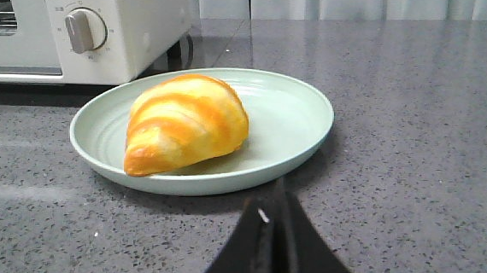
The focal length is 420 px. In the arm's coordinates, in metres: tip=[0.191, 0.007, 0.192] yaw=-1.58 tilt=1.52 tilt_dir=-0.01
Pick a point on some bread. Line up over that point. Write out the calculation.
Bread: pixel (186, 124)
Going straight down, the gripper lands: below the image
Offset right in the image ≈ -0.053 m
Offset up in the image ≈ 0.140 m
Image right, in the arm's axes = (cos(yaw), sin(yaw)) = (cos(-1.58), sin(-1.58)) = (-0.009, -1.000)
Image up, in the arm's axes = (-sin(yaw), cos(yaw)) = (1.000, -0.009)
Move = offset right · image right + offset up · image up = -0.053 · (-0.009, -1.000) + 0.140 · (1.000, -0.009) = (0.140, 0.052) m
New position = tip + move = (0.191, 0.007) + (0.140, 0.052) = (0.331, 0.059) m
Distance to move = √(0.140² + 0.052²) = 0.149 m
Lined up already (within 0.02 m)? 0.149 ≥ 0.02, so no
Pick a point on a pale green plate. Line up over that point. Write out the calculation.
Pale green plate: pixel (295, 119)
Going straight down, the gripper lands: below the image
Offset right in the image ≈ 0.018 m
Offset up in the image ≈ 0.236 m
Image right, in the arm's axes = (cos(yaw), sin(yaw)) = (cos(-1.58), sin(-1.58)) = (-0.009, -1.000)
Image up, in the arm's axes = (-sin(yaw), cos(yaw)) = (1.000, -0.009)
Move = offset right · image right + offset up · image up = 0.018 · (-0.009, -1.000) + 0.236 · (1.000, -0.009) = (0.236, -0.020) m
New position = tip + move = (0.191, 0.007) + (0.236, -0.020) = (0.427, -0.013) m
Distance to move = √(0.236² + (-0.020)²) = 0.237 m
Lined up already (within 0.02 m)? 0.237 ≥ 0.02, so no
